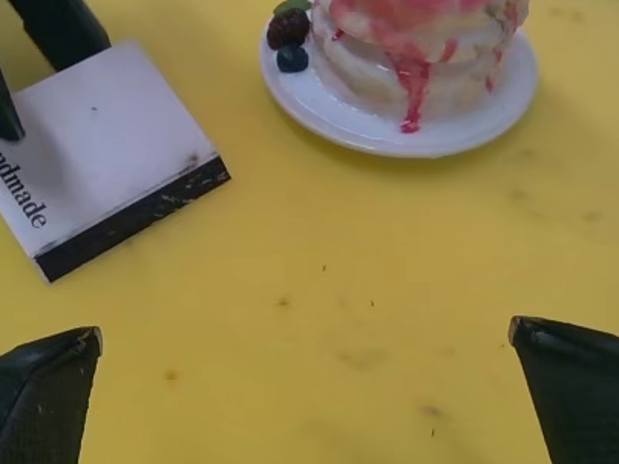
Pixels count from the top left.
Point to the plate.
(383,129)

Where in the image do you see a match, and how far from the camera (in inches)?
This photo doesn't show any match.

